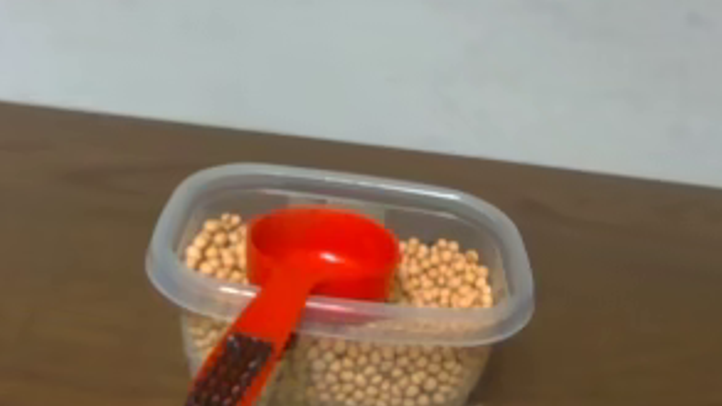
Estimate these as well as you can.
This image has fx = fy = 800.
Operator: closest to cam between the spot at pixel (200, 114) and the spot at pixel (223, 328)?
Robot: The spot at pixel (223, 328)
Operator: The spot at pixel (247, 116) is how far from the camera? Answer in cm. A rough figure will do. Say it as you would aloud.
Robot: Sixty-two centimetres
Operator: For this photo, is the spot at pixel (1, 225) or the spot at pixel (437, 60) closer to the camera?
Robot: The spot at pixel (1, 225)
